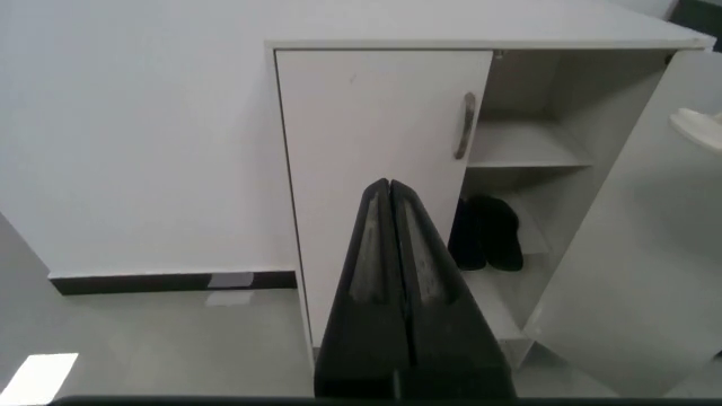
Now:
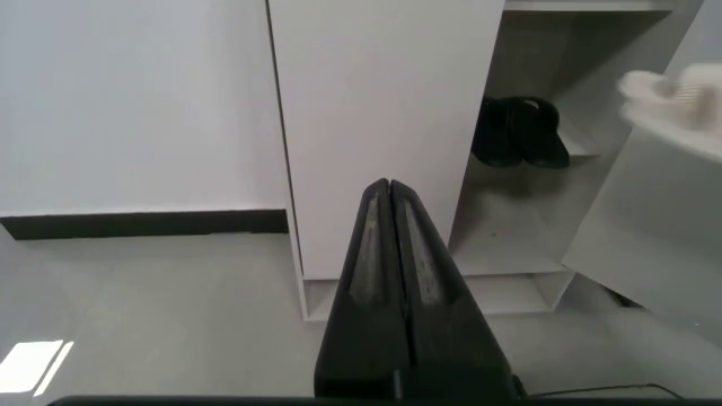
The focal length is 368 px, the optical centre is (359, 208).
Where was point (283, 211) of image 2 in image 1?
[293, 272]
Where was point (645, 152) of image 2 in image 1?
[580, 264]
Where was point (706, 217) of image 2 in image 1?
[624, 316]
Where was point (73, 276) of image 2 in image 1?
[114, 331]
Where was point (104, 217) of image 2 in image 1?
[138, 277]
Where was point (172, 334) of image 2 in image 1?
[200, 385]
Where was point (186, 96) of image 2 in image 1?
[214, 189]
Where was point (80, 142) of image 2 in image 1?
[124, 222]
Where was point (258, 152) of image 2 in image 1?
[273, 229]
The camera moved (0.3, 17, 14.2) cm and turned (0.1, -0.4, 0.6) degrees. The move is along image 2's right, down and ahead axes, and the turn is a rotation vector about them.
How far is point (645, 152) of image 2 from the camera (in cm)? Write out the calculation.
Same point in image 1: (580, 264)
Lens distortion: small
Corrected for the turn = (580, 264) rotated by (-0.1, 0.4, -0.6) degrees = (584, 263)
Shift in y = 263 − 152 = 111 px
Pixels from centre = 263 − 208 = 55 px
Depth = (focal length × move down − pixels from centre × move ahead) / shift = (368 × 17 − 55 × 14.2) / 111 = (6256 − 781) / 111 = 5475 / 111 = 49.3 cm
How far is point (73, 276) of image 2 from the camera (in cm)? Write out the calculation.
Same point in image 1: (114, 331)
Lens distortion: small
Corrected for the turn = (114, 331) rotated by (-0.1, 0.4, -0.6) degrees = (119, 334)
Shift in y = 334 − 276 = 58 px
Pixels from centre = 334 − 208 = 126 px
Depth = (focal length × move down − pixels from centre × move ahead) / shift = (368 × 17 − 126 × 14.2) / 58 = (6256 − 1789.2) / 58 = 4466.8 / 58 = 77.0 cm
